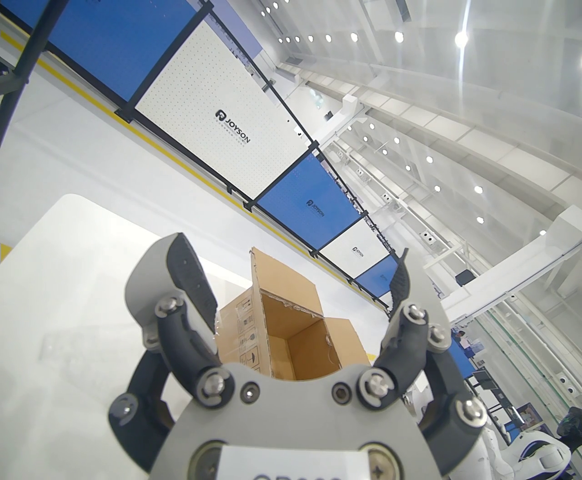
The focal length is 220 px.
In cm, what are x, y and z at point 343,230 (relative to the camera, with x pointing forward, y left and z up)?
(355.2, -76.5, 16.3)

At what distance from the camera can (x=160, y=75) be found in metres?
1.752

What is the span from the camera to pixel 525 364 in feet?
16.195

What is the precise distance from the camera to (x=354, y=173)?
754.7cm

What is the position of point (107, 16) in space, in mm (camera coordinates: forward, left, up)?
(1422, 1422, 1683)

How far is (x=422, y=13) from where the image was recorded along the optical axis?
13.345 feet

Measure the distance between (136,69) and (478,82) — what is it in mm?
6131

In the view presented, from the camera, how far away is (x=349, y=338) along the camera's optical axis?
0.680 metres

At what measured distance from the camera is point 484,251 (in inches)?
240.31

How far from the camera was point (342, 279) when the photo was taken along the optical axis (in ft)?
13.776

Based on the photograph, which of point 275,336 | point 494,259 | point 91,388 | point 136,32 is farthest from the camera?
point 494,259

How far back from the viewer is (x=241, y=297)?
50.5 cm

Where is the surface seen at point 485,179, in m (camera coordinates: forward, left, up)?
(5.251, -4.781, 1.540)

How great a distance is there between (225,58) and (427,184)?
7.197m

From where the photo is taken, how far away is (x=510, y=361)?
5.151 meters

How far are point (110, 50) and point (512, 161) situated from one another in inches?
270.47

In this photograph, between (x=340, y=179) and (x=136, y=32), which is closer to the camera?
(x=136, y=32)

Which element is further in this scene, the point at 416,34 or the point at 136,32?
the point at 416,34

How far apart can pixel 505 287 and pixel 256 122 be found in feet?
18.614

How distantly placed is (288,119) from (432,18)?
4658 mm

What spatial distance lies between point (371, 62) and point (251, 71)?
19.664 ft

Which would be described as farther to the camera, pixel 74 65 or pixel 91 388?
pixel 74 65

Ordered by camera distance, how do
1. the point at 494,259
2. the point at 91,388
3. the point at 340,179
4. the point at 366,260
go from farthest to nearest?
the point at 494,259, the point at 366,260, the point at 340,179, the point at 91,388
